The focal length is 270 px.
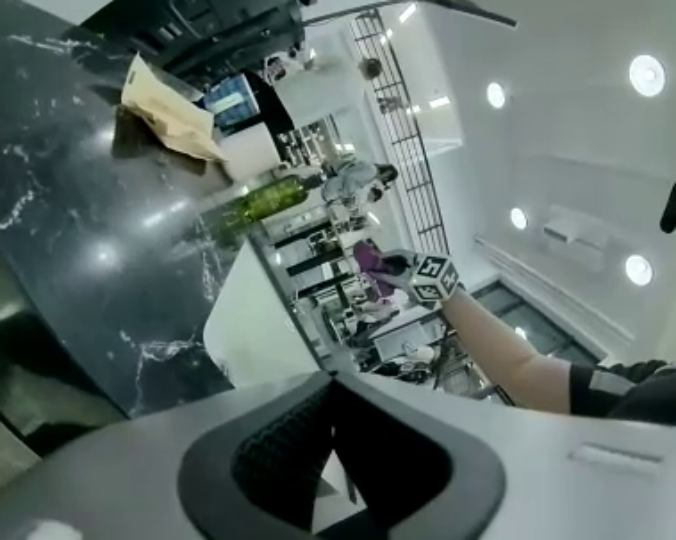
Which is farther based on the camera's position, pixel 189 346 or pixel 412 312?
pixel 412 312

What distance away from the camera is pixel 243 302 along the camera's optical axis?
33.4cm

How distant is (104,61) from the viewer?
0.149m

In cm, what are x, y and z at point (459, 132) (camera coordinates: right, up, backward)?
(296.6, 325.5, -574.2)

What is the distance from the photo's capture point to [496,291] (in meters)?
6.337

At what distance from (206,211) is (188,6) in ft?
3.222

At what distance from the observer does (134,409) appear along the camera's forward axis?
0.114 metres

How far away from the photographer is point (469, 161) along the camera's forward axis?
6026 mm

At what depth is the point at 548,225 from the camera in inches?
176.63

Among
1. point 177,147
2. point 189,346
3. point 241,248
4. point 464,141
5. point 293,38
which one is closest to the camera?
point 189,346

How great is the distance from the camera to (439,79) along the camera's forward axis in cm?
501.2

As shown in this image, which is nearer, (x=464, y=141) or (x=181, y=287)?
(x=181, y=287)

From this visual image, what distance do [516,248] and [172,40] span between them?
7.517 m

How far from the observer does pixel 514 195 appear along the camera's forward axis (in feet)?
17.931

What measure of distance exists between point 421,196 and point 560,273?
3.630 metres

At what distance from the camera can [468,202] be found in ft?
21.371

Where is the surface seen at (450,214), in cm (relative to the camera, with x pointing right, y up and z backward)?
(292.4, 139.6, -665.5)

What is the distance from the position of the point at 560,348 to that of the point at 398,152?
5.428 metres

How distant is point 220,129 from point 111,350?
16.45 inches

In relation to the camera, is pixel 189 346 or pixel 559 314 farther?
pixel 559 314

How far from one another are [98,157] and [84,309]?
0.358 feet

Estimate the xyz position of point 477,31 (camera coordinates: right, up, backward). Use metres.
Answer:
(2.715, 4.436, -3.687)

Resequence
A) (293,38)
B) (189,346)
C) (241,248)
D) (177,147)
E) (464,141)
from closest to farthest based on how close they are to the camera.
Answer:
(189,346) → (177,147) → (241,248) → (293,38) → (464,141)
